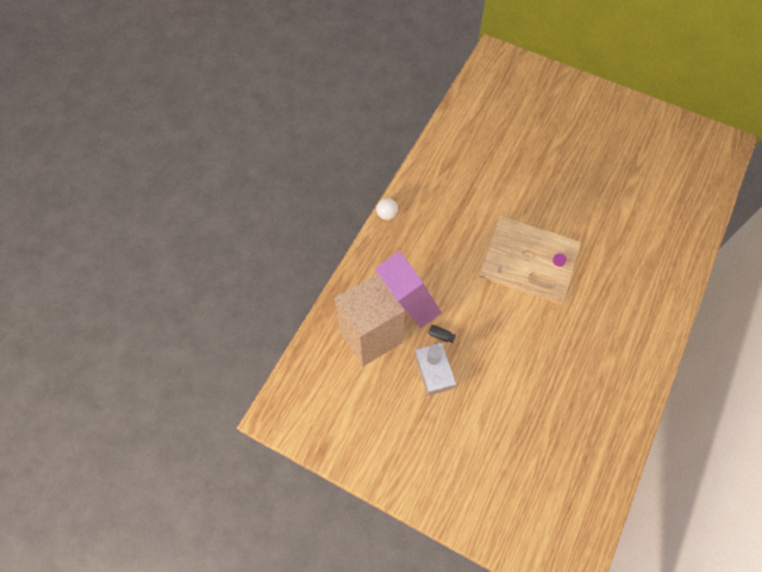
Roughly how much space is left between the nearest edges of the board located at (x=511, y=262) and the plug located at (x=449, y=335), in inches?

5

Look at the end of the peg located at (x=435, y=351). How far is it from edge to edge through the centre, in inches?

1

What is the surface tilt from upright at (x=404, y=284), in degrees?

74

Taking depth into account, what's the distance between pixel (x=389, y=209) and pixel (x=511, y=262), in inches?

10

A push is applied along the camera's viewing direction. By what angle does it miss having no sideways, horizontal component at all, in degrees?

25

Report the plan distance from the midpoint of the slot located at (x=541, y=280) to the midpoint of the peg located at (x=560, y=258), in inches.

2

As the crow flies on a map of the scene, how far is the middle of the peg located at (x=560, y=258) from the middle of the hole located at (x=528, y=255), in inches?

2

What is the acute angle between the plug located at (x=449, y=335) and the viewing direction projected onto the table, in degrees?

65

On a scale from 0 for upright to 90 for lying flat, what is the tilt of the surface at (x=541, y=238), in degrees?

90

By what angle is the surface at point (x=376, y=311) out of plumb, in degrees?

90

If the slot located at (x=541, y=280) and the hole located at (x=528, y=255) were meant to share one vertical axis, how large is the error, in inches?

2

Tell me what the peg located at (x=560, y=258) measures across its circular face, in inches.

1

